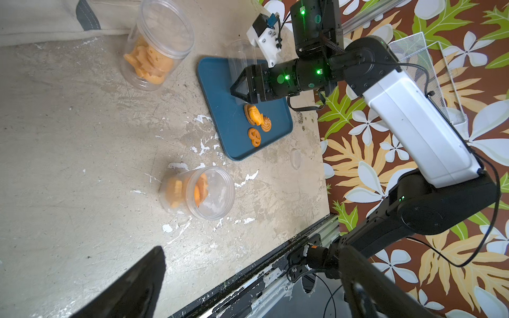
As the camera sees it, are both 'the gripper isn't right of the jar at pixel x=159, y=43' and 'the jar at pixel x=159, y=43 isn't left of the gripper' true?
no
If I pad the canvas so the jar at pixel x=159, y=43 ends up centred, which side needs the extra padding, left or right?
left
